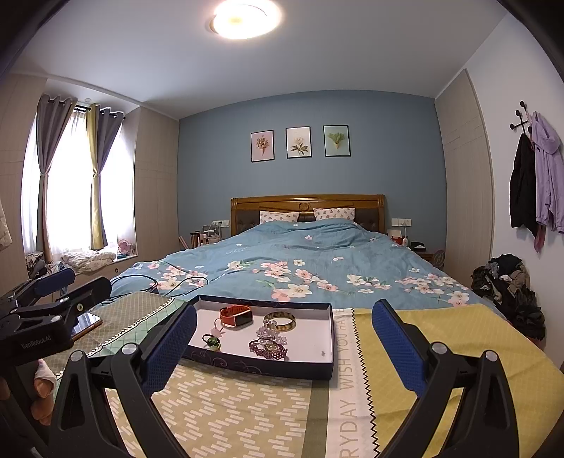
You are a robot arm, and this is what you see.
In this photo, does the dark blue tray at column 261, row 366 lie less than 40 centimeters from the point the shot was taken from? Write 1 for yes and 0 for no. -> 1
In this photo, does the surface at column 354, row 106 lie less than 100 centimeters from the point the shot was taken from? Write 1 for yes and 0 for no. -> 0
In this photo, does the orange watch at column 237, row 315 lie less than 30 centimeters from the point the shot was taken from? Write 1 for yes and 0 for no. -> 0
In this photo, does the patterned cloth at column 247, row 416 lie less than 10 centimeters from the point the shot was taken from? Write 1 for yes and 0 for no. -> 0
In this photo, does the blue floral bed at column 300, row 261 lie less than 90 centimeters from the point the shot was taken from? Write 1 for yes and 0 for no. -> 0
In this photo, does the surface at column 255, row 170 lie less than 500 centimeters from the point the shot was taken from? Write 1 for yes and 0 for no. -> 1
